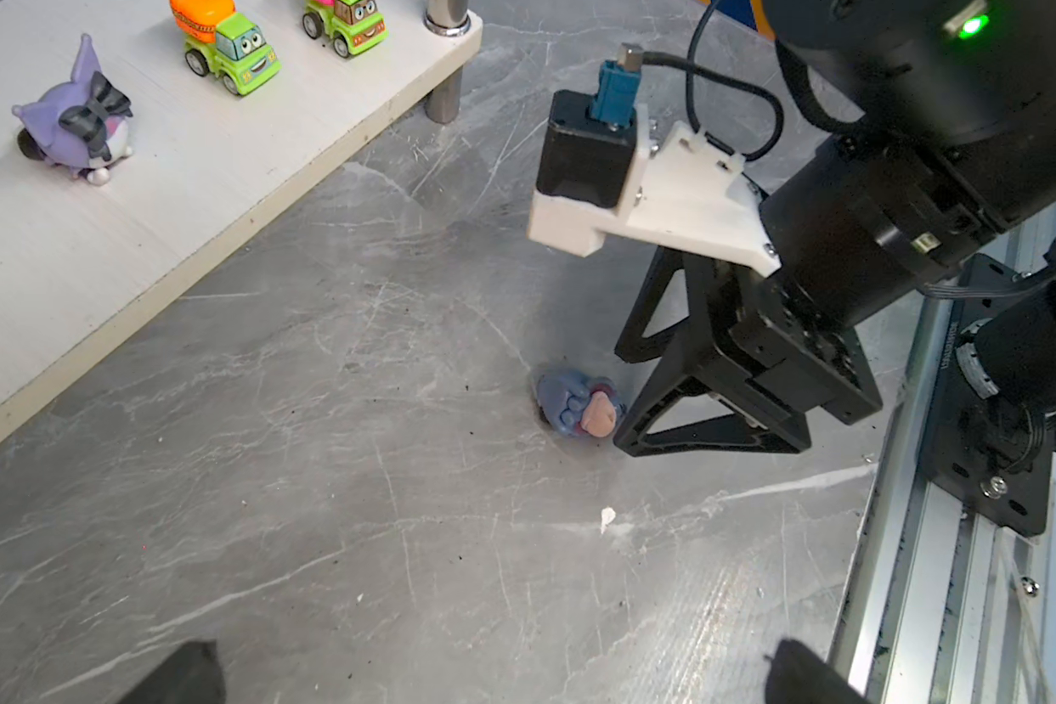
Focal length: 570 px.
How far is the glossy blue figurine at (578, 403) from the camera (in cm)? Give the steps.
Actual size ≈ 3.1 cm
Edge pixels: (568, 436), (587, 376)
Apparent size = sqrt((587 - 568)^2 + (436 - 376)^2) = 63 px
Distance from the camera = focal length * actual size / apparent size = 570 * 3.1 / 63 = 28.0 cm
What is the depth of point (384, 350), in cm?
32.4
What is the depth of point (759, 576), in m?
0.296
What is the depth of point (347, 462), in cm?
29.0
